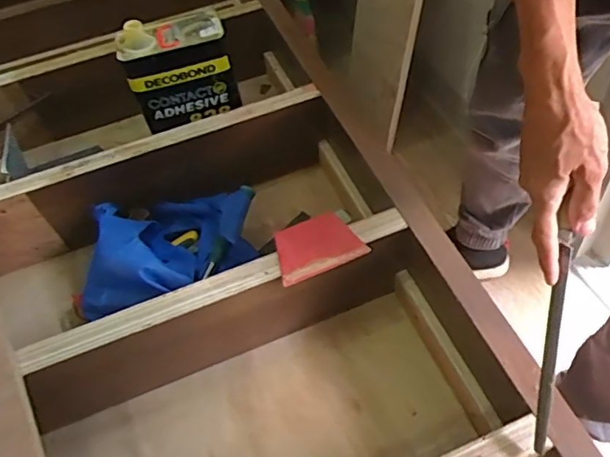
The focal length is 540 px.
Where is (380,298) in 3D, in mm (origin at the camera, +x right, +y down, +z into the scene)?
(114, 105, 811)

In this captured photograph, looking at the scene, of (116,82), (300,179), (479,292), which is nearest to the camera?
(479,292)

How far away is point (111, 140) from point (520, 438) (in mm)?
848

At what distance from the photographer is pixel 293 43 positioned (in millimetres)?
1094

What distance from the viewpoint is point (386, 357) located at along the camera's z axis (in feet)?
2.476

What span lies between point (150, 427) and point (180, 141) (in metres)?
0.413

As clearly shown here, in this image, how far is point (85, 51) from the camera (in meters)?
1.034

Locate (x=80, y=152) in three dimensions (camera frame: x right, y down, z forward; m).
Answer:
(-0.442, -0.150, 1.081)

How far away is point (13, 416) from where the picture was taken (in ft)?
1.872

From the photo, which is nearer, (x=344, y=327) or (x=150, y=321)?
(x=150, y=321)

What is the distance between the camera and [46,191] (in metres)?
0.800

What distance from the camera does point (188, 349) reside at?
0.699 m

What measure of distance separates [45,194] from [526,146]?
663mm

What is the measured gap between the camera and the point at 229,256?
81.2cm

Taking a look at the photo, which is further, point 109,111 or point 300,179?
point 109,111

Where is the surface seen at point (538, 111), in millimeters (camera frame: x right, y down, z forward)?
(185, -93, 425)

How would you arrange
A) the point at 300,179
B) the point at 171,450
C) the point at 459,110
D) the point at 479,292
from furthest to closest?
the point at 459,110 → the point at 300,179 → the point at 171,450 → the point at 479,292

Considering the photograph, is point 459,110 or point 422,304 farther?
point 459,110

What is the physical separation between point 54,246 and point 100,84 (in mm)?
352

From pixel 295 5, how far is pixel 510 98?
88.1 cm

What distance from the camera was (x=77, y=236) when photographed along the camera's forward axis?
2.883ft

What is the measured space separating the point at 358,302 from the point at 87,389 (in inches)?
14.84

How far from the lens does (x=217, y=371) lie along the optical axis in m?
0.762
